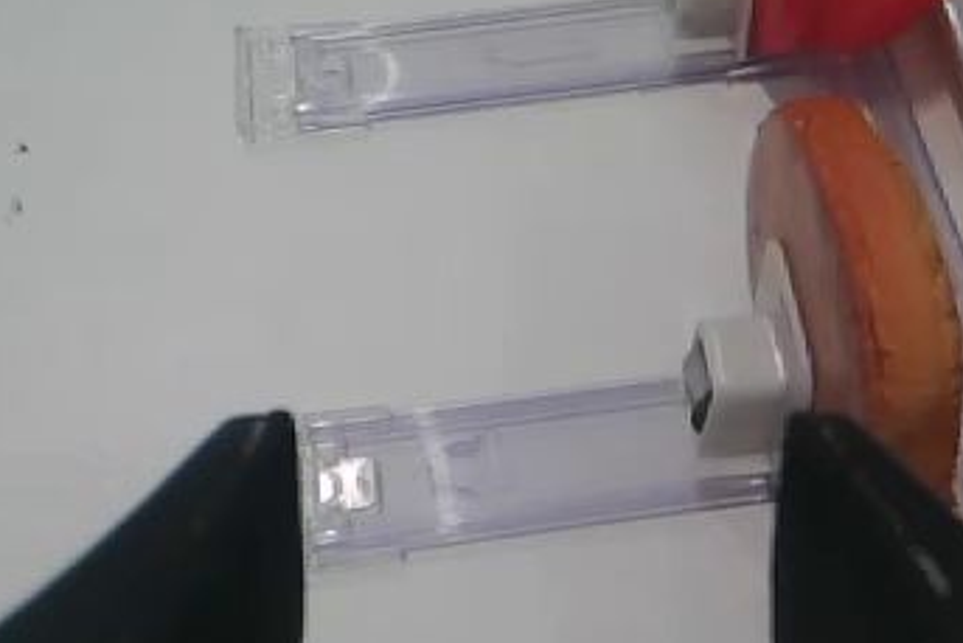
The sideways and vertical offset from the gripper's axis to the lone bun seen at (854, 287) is 6 cm right and 5 cm down.
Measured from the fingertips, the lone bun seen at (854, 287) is 14 cm away.
